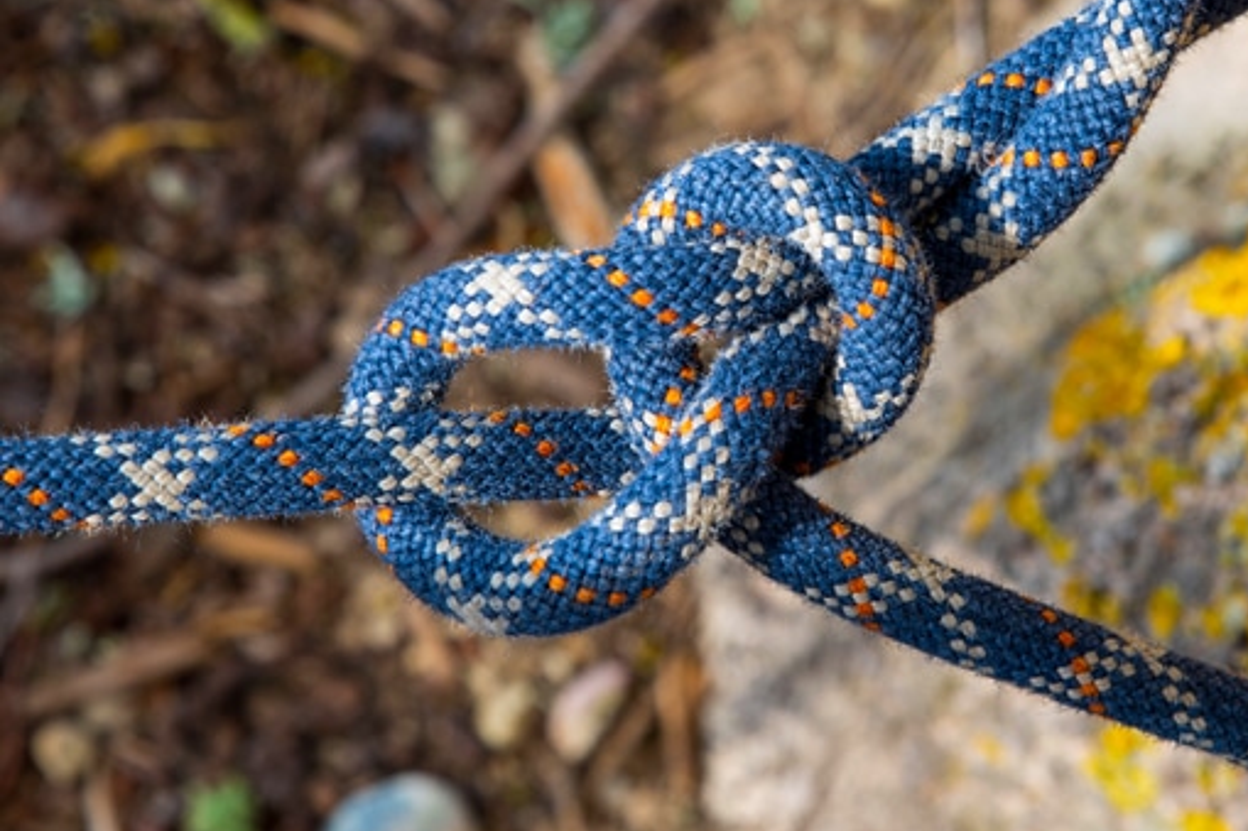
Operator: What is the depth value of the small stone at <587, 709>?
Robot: 0.292 m
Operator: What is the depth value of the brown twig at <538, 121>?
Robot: 0.316 m
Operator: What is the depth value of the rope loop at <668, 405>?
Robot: 0.204 m
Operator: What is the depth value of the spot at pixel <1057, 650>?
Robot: 0.207 m
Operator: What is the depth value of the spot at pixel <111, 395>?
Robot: 0.310 m
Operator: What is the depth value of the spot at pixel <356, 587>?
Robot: 0.303 m
